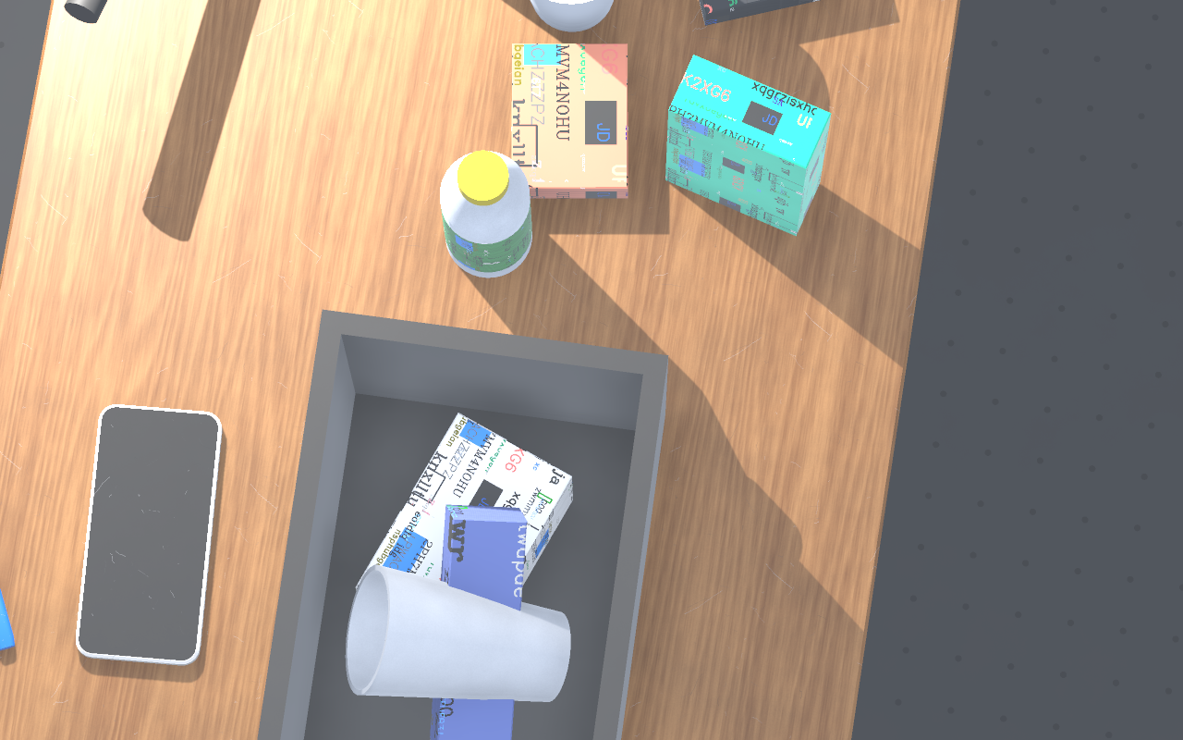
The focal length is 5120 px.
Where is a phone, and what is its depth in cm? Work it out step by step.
Location: (149, 535)
Edge pixels: (136, 661), (161, 408)
Span in pixels = sqrt((161 - 136)^2 + (661 - 408)^2) = 254 px
Physical span: about 15.4 cm
Depth = focal length * physical span / span in pixels = 5120 * 15.4 / 254 = 310.4 cm
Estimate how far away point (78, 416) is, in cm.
309.3
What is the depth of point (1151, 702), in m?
3.732
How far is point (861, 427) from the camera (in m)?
3.090
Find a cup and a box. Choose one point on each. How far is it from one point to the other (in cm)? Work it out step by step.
Cup: pixel (450, 642), depth: about 291.1 cm
Box: pixel (571, 118), depth: about 310.3 cm
Gap in the image plane: about 31.4 cm
Depth gap = 310.3 - 291.1 = 19.2 cm
Total distance = sqrt(gap in the image plane^2 + depth gap^2) = sqrt(31.4^2 + 19.2^2) = 36.8 cm
